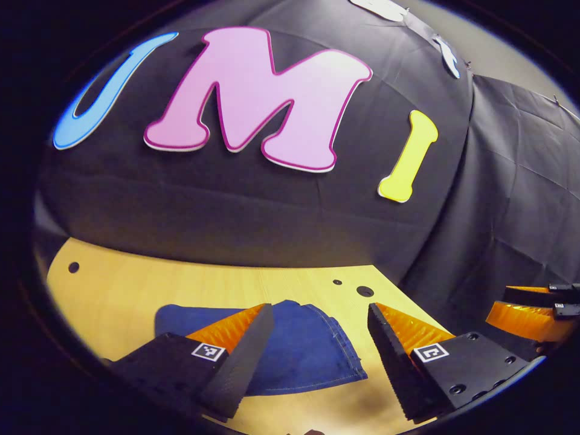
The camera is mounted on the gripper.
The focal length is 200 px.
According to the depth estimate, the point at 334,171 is 16.0 in from the camera.
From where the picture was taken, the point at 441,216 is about 24.0 in away.
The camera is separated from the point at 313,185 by 16.5 in.
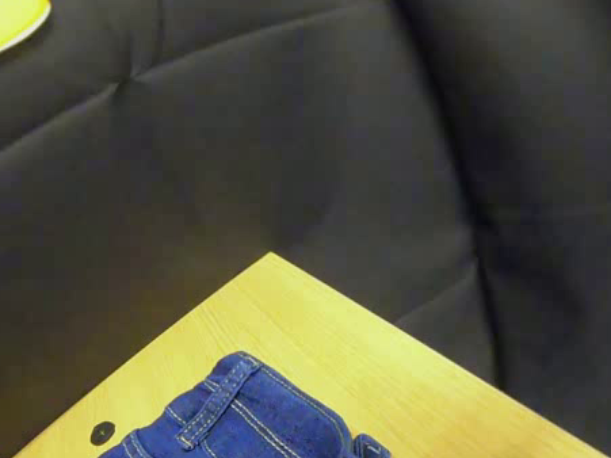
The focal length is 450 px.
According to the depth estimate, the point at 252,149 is 16.5 in from the camera.
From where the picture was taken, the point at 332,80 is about 17.7 in away.
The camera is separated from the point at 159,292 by 15.7 in.
